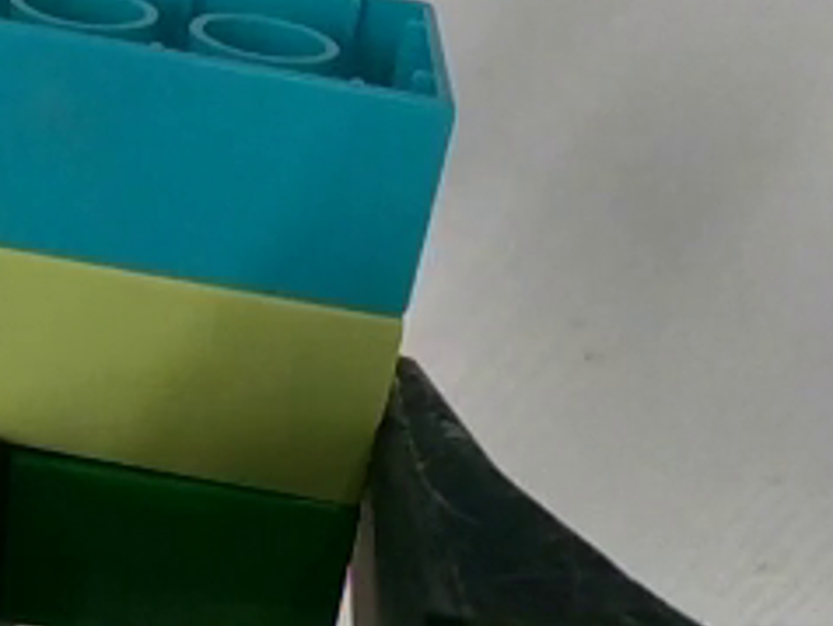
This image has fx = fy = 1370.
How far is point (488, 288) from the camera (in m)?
0.275
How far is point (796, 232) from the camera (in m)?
0.264
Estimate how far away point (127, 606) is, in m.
0.125
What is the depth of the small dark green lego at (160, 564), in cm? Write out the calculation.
True size ≈ 3.0 cm
Edges: (9, 539), (340, 594)
Size in pixels = √((340 - 9)² + (594 - 539)²) = 336 px
Distance from the camera = focal length × true size / size in pixels = 1370 × 3.0 / 336 = 12.2 cm
